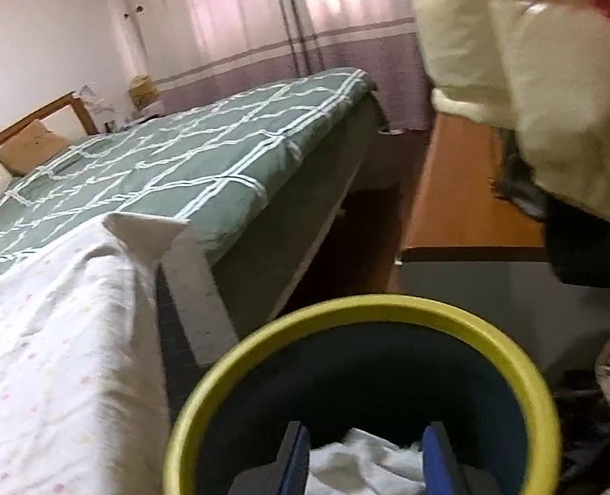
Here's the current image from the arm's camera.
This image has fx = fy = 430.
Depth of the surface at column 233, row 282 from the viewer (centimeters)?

95.6 centimeters.

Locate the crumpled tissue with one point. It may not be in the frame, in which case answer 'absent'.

column 362, row 474

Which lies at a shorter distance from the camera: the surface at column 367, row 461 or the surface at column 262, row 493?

The surface at column 262, row 493.

